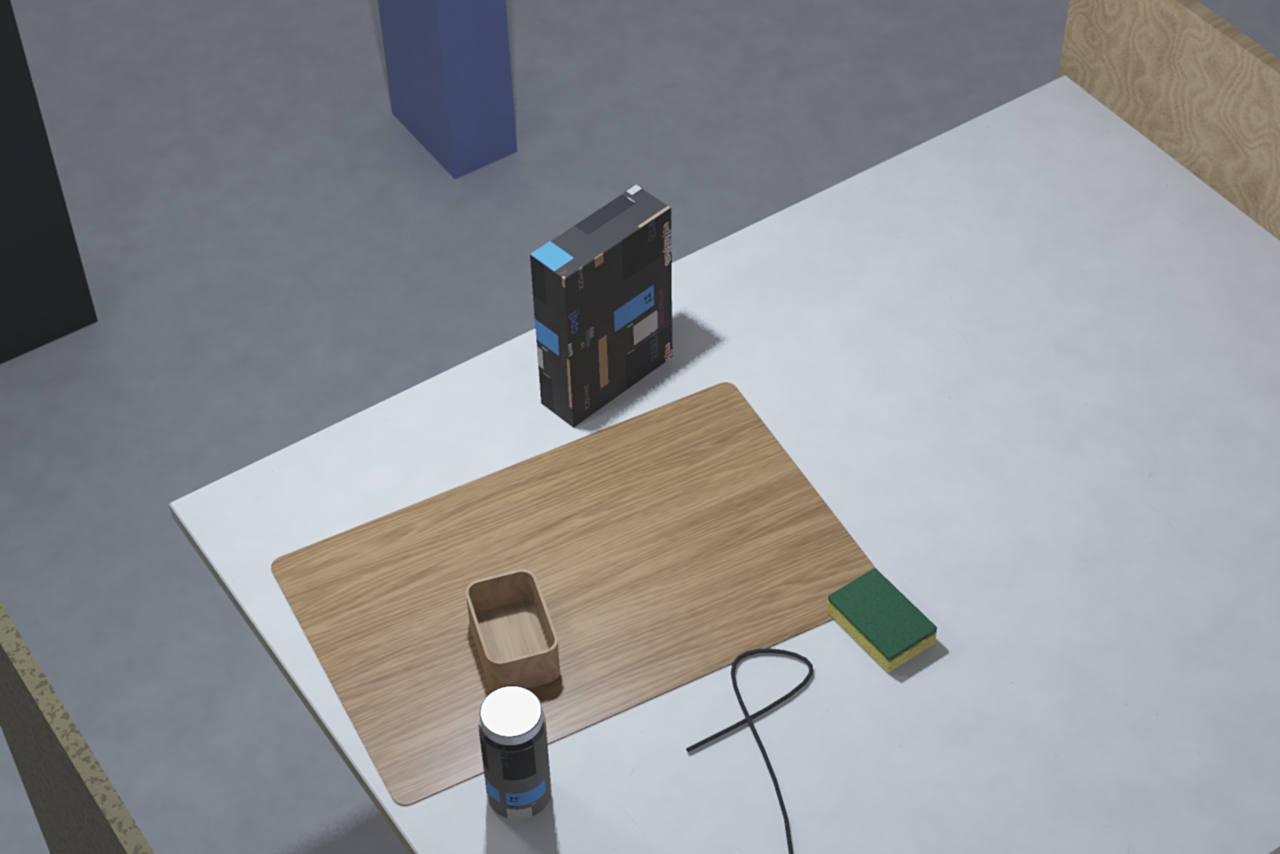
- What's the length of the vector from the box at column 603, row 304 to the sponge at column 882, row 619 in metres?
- That's roughly 0.47 m.
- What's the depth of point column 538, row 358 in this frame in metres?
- Point column 538, row 358 sits about 2.56 m away.
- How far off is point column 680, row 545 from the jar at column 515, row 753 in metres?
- Estimated: 0.40 m.
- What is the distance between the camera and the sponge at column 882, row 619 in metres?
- The depth is 2.35 m.
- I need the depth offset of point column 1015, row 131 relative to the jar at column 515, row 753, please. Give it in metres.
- Something like 0.79 m.
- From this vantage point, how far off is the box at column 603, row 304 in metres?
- Around 2.49 m.
